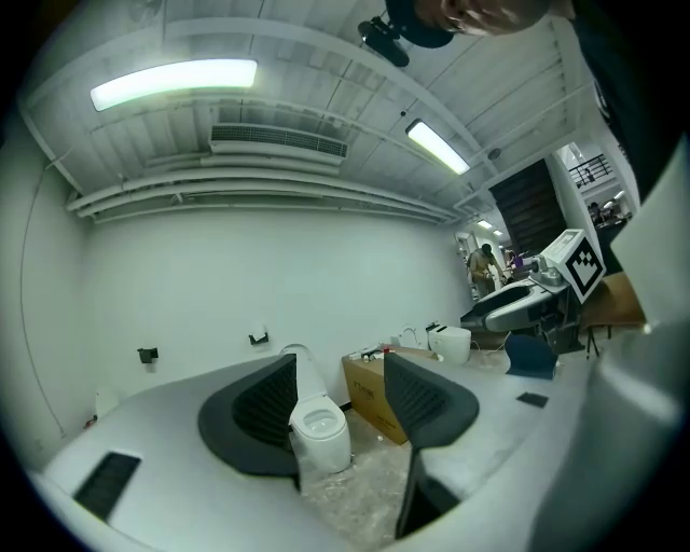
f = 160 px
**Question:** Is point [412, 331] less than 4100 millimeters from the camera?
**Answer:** yep

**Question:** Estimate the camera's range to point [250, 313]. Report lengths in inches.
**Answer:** 58.4 inches

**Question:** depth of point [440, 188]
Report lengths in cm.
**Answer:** 268.8 centimeters

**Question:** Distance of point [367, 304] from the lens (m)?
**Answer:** 2.121 meters

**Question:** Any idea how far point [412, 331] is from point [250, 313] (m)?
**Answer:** 1.986 meters

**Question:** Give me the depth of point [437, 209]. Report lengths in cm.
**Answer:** 280.5 centimeters

